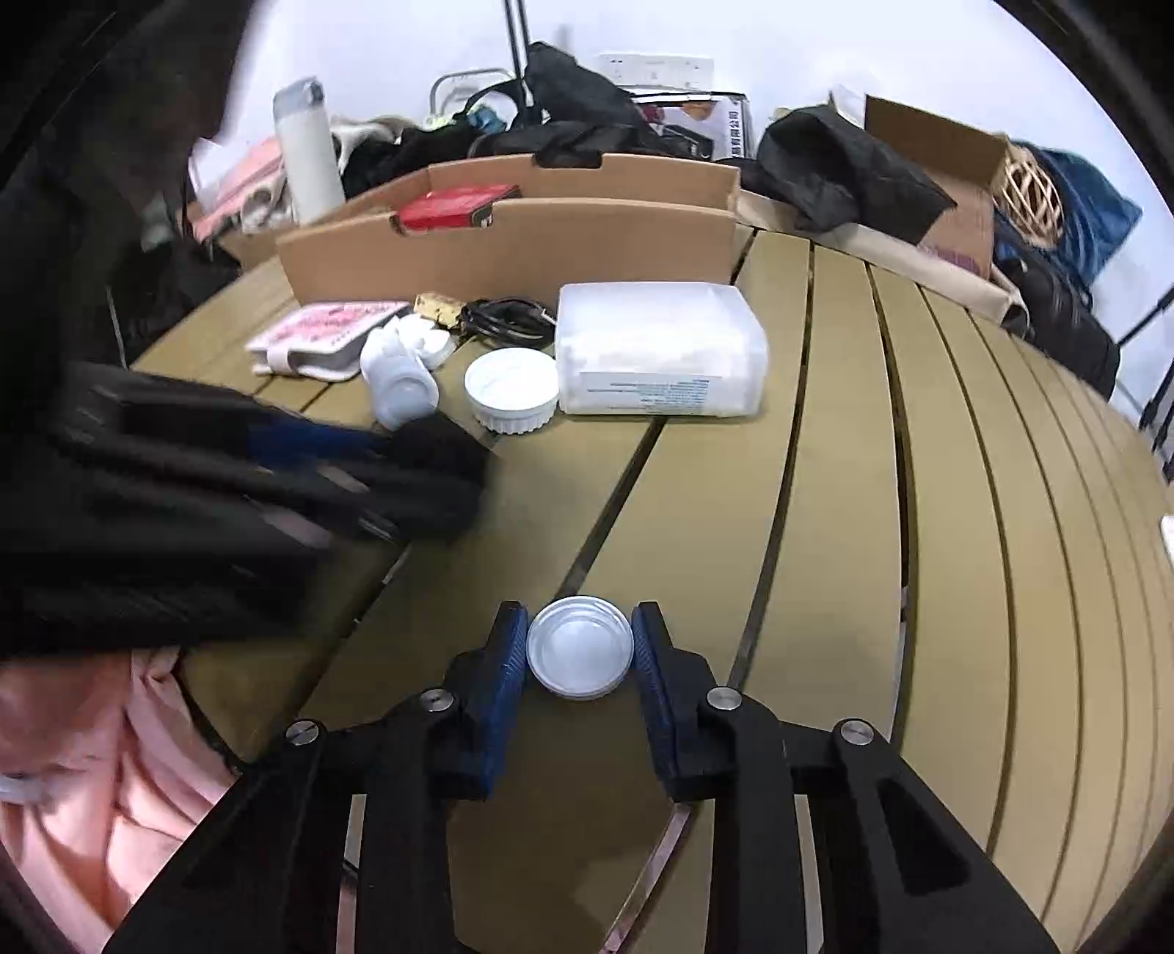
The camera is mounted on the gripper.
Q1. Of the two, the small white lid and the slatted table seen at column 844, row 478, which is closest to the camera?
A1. The small white lid, it seems.

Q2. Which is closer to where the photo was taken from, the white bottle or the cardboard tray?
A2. The nearer one is the white bottle.

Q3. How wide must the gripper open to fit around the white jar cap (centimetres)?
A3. I'd say 3.9 cm.

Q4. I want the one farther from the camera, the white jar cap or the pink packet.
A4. The pink packet.

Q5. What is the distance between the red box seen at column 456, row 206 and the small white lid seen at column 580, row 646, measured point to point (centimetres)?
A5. My estimate is 36.0 cm.

